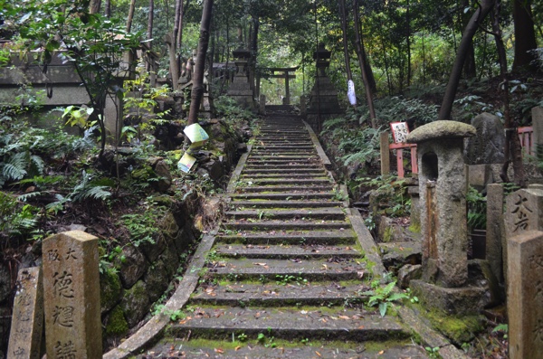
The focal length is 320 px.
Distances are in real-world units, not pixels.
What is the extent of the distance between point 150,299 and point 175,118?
6.79 m

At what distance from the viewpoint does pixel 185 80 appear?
35.6ft

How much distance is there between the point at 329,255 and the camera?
207 inches

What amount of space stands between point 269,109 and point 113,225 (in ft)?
54.4

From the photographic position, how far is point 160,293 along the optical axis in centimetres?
441

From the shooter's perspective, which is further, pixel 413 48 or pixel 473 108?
pixel 413 48

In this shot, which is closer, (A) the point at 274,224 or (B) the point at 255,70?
(A) the point at 274,224

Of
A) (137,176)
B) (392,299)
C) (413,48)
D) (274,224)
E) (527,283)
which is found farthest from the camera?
(413,48)

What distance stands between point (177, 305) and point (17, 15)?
4.13 m

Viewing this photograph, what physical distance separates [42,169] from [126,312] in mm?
2427

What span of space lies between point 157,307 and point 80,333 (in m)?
1.60

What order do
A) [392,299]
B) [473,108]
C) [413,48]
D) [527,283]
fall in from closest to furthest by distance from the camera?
[527,283]
[392,299]
[473,108]
[413,48]

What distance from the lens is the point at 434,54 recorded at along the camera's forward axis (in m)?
16.0

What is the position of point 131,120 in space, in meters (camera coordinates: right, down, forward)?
(-3.45, -1.45, 7.96)

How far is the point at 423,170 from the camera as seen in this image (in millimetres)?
4141

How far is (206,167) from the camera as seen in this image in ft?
26.0

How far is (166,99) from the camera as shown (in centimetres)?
980

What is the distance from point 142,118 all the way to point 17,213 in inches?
200

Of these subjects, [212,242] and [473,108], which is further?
[473,108]

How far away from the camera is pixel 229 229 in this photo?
6203 millimetres

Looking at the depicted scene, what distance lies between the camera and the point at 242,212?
6.68 meters

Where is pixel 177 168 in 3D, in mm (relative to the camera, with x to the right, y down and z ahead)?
(-2089, -242, 7203)

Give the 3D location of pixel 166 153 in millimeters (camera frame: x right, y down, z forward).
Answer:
(-2484, -618, 7609)
